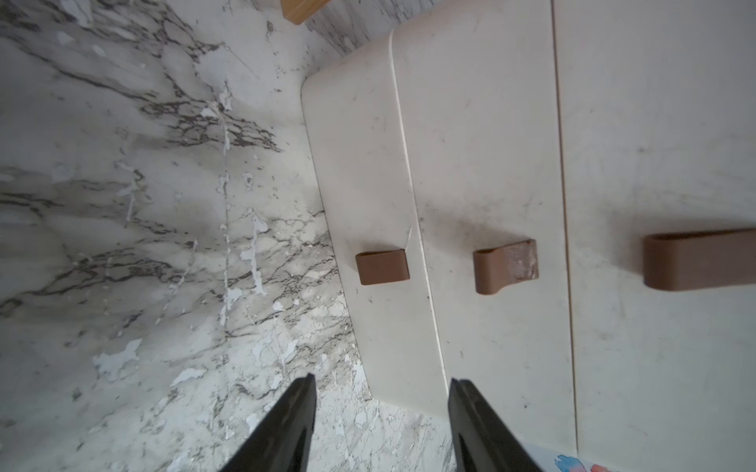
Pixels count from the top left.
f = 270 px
**What is the projected distance from the fingertips to the brown block at (382, 268) along the approach direction?**
95 millimeters.

